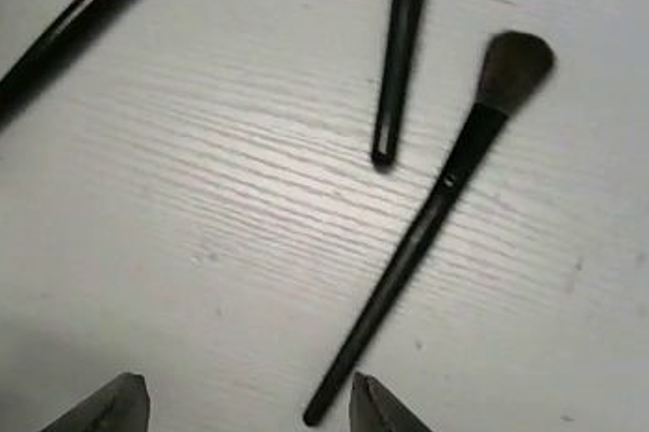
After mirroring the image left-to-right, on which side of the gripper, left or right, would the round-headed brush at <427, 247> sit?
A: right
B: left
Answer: B
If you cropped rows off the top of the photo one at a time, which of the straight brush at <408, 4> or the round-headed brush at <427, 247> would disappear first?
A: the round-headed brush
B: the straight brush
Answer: B
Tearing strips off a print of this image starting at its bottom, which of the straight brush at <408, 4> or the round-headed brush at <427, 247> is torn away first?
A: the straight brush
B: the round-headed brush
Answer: B
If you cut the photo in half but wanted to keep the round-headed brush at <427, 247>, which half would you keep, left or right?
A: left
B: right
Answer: B
